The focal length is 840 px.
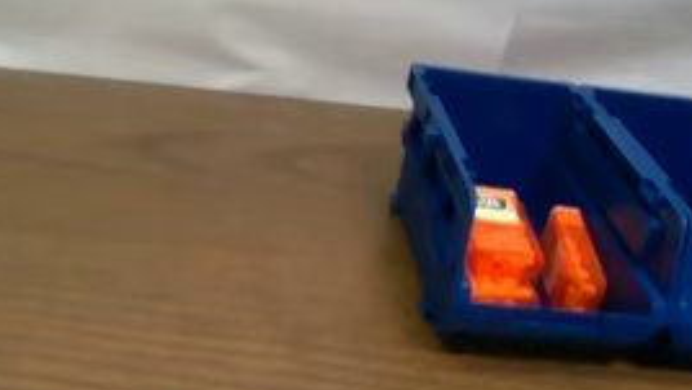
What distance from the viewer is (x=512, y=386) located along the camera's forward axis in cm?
39.1

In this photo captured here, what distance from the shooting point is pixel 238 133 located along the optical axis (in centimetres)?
57.4

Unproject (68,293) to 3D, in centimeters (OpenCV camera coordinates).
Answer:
(-13.4, 4.7, 39.1)

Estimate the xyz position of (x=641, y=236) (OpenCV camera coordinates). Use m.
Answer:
(0.140, 0.020, 0.416)

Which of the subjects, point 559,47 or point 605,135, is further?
point 559,47

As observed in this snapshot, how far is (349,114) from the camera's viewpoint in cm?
63.3

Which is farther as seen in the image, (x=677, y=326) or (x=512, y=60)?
(x=512, y=60)

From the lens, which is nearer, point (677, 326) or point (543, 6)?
point (677, 326)

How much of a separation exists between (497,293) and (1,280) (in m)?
0.24

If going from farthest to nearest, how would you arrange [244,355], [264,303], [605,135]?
[605,135]
[264,303]
[244,355]

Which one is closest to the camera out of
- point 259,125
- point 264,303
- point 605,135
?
point 264,303

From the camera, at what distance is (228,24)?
61.2 cm

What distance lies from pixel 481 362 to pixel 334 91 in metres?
0.30

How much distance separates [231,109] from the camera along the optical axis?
60.7 centimetres

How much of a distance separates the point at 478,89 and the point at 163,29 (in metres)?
0.25

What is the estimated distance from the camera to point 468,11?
2.041ft

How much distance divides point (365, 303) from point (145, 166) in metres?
0.17

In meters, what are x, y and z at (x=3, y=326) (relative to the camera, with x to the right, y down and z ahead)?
(-0.154, 0.059, 0.360)

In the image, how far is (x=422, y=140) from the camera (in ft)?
1.49

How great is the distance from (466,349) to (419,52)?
287 mm

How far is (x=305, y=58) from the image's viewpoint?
62.8 cm

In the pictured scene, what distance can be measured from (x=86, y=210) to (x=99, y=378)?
0.14m

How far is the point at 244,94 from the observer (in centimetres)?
63.6
